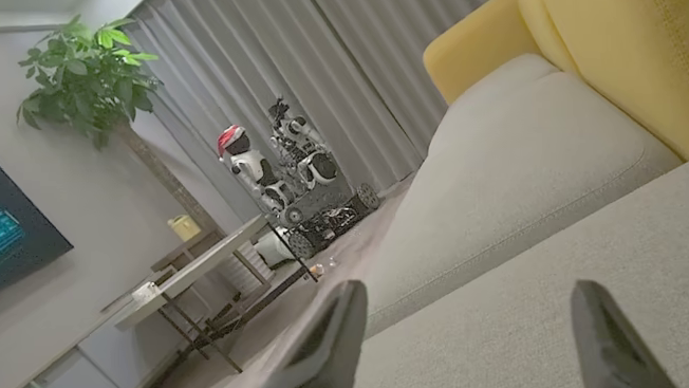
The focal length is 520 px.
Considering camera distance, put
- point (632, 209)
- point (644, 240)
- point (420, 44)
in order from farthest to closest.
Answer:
point (420, 44) → point (632, 209) → point (644, 240)

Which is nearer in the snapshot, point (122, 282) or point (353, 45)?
point (122, 282)

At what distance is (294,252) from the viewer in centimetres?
339.3

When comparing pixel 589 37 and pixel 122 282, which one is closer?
pixel 589 37

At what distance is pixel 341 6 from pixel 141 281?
222.0 cm

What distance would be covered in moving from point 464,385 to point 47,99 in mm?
3717

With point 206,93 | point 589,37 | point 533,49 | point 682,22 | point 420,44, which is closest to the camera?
point 682,22

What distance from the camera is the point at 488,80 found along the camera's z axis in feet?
8.259

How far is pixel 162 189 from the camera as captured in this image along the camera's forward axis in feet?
12.868

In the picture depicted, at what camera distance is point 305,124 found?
3.834 meters

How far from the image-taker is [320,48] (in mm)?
3966

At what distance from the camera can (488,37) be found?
9.161 ft

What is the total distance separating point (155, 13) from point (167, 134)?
85.7 cm

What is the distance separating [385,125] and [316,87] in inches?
21.99

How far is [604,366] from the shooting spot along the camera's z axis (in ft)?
0.247

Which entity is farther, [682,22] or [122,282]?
[122,282]

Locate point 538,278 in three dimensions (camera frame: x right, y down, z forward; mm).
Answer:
(163, 71, 418)

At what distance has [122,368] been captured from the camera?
8.441 feet

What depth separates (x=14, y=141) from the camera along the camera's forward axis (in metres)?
3.336

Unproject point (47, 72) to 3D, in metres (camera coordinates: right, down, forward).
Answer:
(-1.731, -0.704, 3.615)

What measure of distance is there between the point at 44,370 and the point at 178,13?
2695 mm

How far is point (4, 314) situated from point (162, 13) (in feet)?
7.779

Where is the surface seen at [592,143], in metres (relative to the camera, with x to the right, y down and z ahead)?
(0.372, -0.081, 0.747)
